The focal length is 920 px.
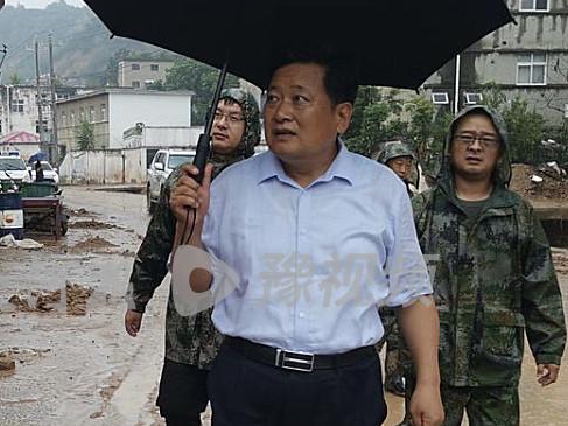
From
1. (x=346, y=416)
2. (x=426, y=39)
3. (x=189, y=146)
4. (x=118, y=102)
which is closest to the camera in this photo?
(x=346, y=416)

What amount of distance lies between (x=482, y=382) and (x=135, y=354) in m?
4.94

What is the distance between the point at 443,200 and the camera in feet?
13.2

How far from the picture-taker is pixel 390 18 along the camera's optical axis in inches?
111

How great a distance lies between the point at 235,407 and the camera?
2466mm

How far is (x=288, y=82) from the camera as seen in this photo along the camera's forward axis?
2546 millimetres

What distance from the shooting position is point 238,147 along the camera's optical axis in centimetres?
392

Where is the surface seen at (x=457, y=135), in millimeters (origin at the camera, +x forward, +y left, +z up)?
(4003, -714, 315)

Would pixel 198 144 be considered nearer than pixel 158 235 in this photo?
Yes

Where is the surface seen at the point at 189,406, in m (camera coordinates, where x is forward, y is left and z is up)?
(3.90, 0.41, -0.84)

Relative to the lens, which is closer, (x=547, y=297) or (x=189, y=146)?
(x=547, y=297)

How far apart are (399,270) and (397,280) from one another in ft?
0.10

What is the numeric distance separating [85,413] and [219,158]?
2941 millimetres

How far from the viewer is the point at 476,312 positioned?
3.86 metres

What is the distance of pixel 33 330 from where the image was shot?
29.8ft

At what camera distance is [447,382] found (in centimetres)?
382

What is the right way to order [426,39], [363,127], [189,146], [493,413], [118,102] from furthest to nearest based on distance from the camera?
1. [118,102]
2. [189,146]
3. [363,127]
4. [493,413]
5. [426,39]

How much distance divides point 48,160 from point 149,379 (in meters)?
46.0

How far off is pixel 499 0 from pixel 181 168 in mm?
1006

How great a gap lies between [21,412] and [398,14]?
4383 mm

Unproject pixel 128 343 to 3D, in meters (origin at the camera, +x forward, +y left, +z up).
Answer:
(8.66, 1.49, -1.26)

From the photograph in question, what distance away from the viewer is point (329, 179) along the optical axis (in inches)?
101

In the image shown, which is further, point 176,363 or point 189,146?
point 189,146
